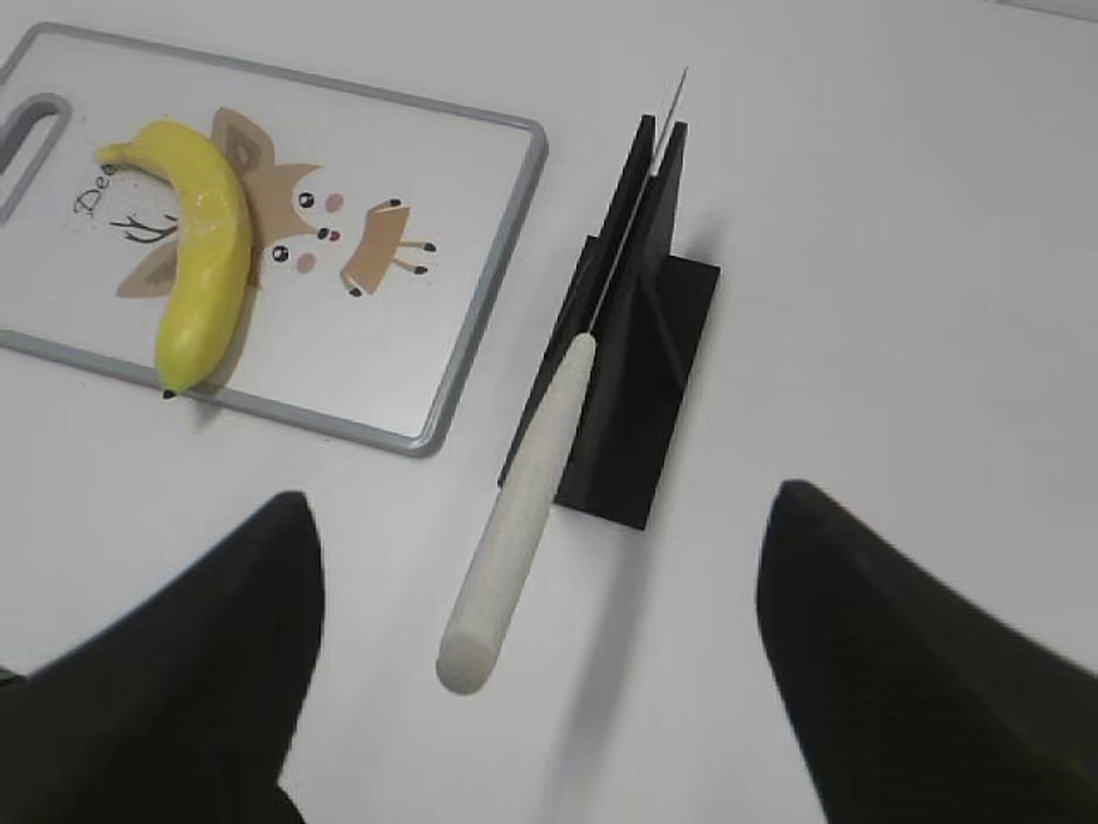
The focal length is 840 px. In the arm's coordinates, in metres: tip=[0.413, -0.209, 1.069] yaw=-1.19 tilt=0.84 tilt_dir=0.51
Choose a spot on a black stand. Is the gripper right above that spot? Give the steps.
Black stand: at (635, 380)
Going straight down, the gripper lands at: (621, 683)
Error right in the image ~ 0.015 m
Error up in the image ~ 0.145 m
Image right, in the arm's axes = (cos(yaw), sin(yaw)) = (cos(-1.19), sin(-1.19)) = (0.372, -0.928)
Image up, in the arm's axes = (-sin(yaw), cos(yaw)) = (0.928, 0.372)
Move = error right * image right + error up * image up = 0.015 * (0.372, -0.928) + 0.145 * (0.928, 0.372) = (0.140, 0.040) m
Goal = tip + move = (0.413, -0.209) + (0.140, 0.040) = (0.553, -0.169) m
Length of the move = sqrt(0.140**2 + 0.040**2) = 0.146 m
Lined up (within 0.02 m)? 0.146 >= 0.02, so no
